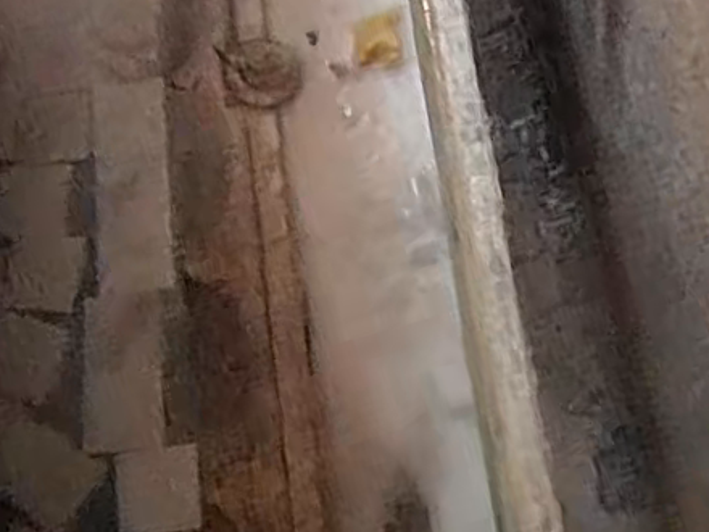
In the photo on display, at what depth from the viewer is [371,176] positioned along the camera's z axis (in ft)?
1.938

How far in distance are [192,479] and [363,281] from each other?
15.2 cm

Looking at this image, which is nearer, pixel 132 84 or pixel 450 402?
pixel 450 402

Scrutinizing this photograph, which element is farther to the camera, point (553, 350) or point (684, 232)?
point (553, 350)

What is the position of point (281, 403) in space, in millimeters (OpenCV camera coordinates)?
(-42, 79, 550)

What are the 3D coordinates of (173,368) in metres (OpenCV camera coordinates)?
(-0.106, 0.060, 0.559)

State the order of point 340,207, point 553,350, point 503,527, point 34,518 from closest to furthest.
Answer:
point 503,527 < point 34,518 < point 340,207 < point 553,350

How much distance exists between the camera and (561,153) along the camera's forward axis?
2.899ft

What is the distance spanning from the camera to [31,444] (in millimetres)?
537

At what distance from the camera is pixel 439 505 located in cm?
53.3

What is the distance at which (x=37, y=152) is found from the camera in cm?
60.2

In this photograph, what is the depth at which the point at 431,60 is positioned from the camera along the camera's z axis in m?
0.464

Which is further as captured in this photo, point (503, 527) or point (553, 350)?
point (553, 350)

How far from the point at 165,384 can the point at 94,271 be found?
84mm

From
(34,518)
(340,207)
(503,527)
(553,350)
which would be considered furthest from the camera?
(553,350)

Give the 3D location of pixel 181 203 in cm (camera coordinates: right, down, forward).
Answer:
(-10.6, -3.8, 58.8)

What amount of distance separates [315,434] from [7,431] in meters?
0.175

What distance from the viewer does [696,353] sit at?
585mm

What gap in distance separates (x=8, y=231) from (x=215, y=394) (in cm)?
16.5

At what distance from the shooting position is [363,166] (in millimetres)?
592

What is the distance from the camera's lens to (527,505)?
0.399 meters

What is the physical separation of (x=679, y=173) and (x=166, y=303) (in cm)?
29.9

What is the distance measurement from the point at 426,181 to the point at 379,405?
13.9cm
